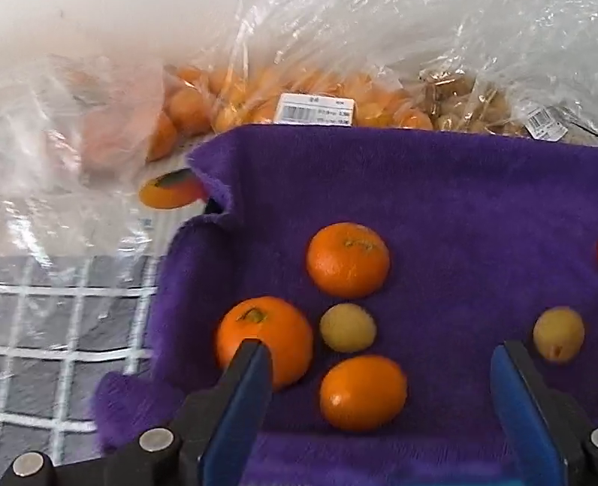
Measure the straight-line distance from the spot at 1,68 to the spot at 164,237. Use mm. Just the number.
312
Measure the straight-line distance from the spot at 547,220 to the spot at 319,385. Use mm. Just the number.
184
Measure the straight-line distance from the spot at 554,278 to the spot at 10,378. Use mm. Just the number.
318
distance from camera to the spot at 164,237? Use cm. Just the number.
28.4
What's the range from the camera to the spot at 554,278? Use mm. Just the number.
239
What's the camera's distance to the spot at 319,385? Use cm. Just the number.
20.6
